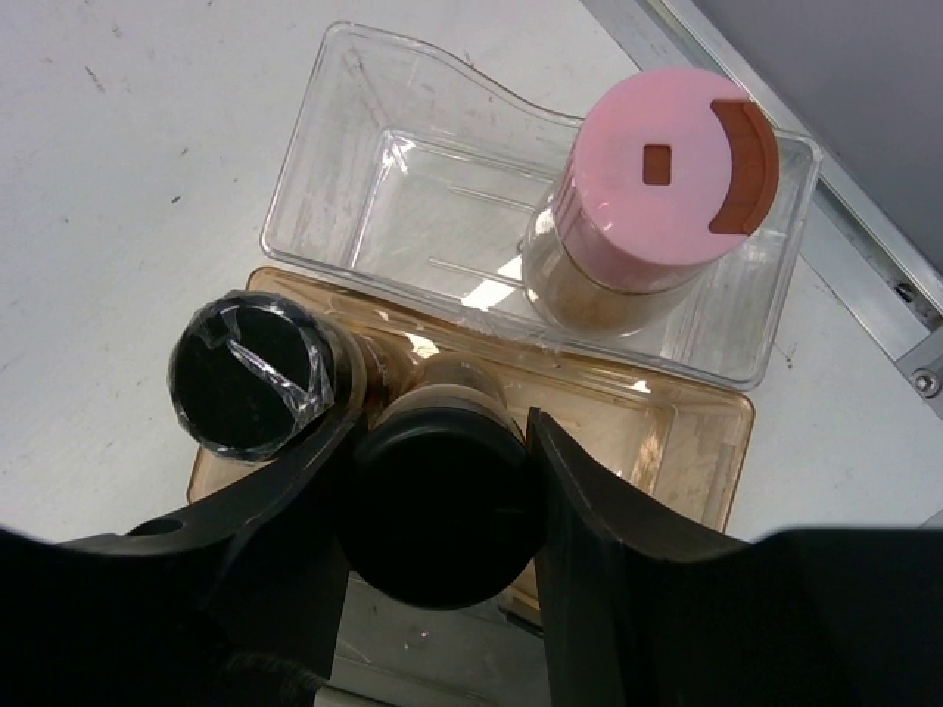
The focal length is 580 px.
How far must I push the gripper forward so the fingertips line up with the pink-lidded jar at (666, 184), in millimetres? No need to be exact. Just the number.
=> 30
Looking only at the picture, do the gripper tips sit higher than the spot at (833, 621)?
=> Yes
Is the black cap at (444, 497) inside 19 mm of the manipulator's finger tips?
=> No
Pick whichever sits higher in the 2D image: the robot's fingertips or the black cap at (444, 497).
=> The robot's fingertips
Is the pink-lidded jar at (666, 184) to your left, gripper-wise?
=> No
